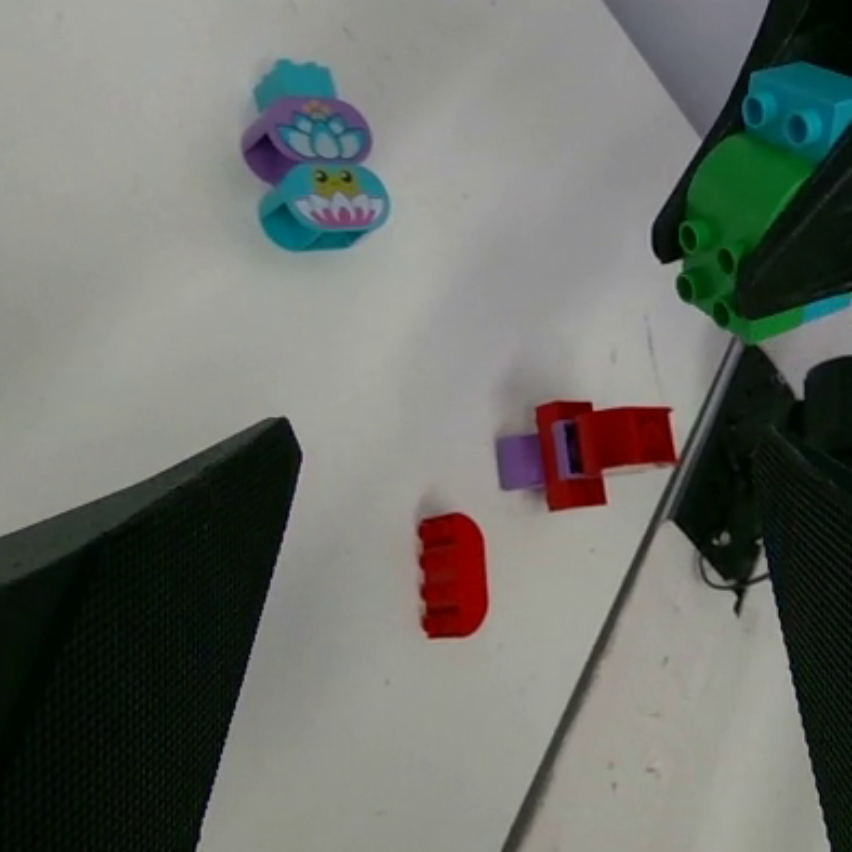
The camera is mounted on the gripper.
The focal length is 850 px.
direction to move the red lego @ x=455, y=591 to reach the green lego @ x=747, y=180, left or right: right
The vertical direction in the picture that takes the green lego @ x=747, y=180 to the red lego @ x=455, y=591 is down.
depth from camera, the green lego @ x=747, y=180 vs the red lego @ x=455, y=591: closer
